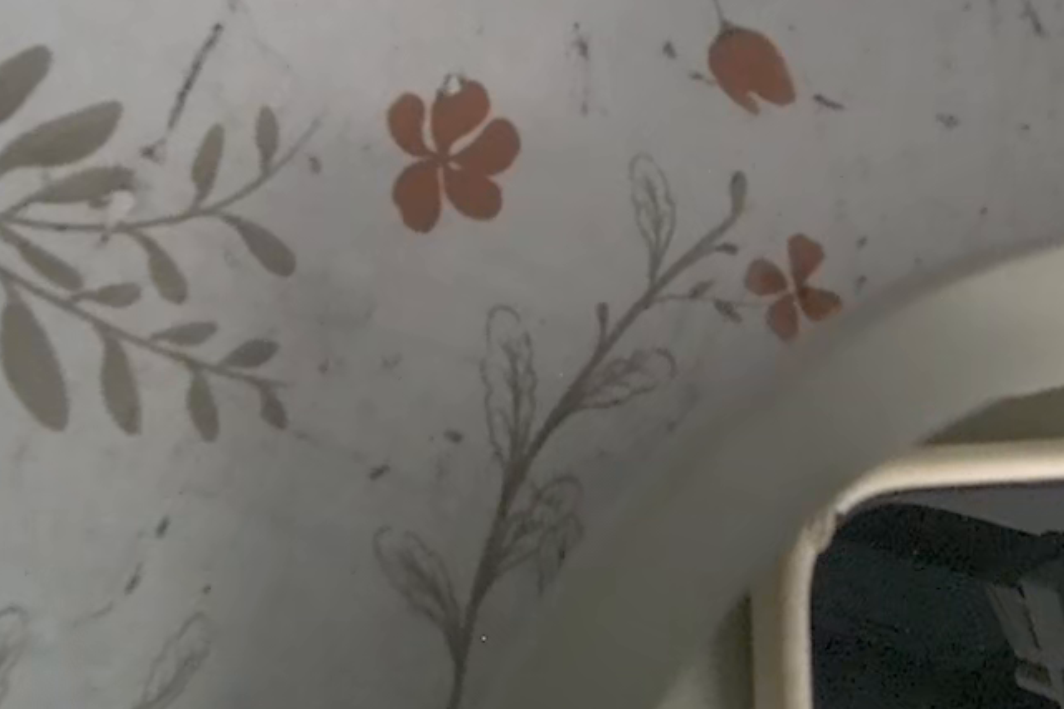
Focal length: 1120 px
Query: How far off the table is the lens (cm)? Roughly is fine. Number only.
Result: 13
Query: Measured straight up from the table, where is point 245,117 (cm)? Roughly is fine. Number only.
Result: 0
